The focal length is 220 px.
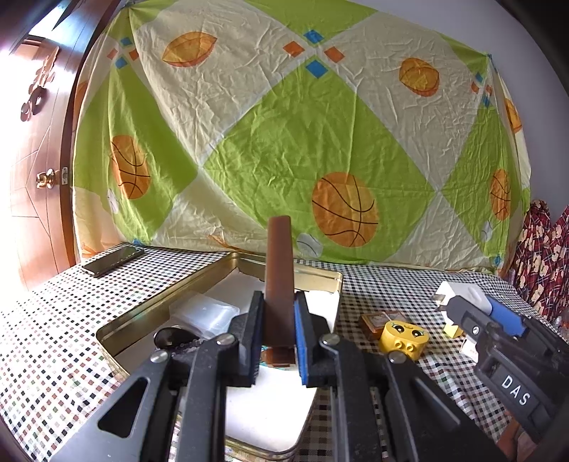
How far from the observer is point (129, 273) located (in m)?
0.349

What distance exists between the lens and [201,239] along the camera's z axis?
485 millimetres

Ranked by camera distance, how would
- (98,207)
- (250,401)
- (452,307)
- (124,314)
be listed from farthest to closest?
1. (98,207)
2. (124,314)
3. (250,401)
4. (452,307)

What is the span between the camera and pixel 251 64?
0.344m

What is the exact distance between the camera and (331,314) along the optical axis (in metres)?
0.288

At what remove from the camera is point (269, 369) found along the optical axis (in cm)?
19.3

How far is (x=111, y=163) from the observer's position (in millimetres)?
404

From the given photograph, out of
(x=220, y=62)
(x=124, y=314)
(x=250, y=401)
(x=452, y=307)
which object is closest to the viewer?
(x=452, y=307)

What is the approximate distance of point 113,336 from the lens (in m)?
0.158

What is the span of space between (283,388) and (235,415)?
0.053 meters

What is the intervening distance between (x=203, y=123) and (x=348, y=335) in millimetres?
465

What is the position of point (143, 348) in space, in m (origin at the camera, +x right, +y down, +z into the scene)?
(-0.147, 0.115, 0.183)

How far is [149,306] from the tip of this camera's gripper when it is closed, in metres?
0.169

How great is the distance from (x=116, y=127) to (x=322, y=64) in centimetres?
50.7

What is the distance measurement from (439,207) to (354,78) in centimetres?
36.1

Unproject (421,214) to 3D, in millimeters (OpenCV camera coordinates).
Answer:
(339, -66, 430)

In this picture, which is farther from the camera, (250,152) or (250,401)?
(250,152)

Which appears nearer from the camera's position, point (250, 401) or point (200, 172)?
point (250, 401)

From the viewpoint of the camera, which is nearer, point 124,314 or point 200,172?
point 124,314

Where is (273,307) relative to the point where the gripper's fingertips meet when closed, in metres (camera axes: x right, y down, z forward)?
(-0.002, -0.001, -0.020)

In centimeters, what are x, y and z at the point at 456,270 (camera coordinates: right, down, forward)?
(51.4, 8.0, 46.6)

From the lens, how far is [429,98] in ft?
1.126

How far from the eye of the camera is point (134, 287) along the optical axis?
0.309 metres

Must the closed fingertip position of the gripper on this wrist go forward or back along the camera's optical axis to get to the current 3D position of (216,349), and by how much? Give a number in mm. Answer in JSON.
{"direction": "back", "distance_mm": 58}

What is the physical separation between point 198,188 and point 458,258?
70.1 centimetres

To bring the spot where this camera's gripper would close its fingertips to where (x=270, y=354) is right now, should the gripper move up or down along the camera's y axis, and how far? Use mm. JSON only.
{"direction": "down", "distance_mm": 23}

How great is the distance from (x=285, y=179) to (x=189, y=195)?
218mm
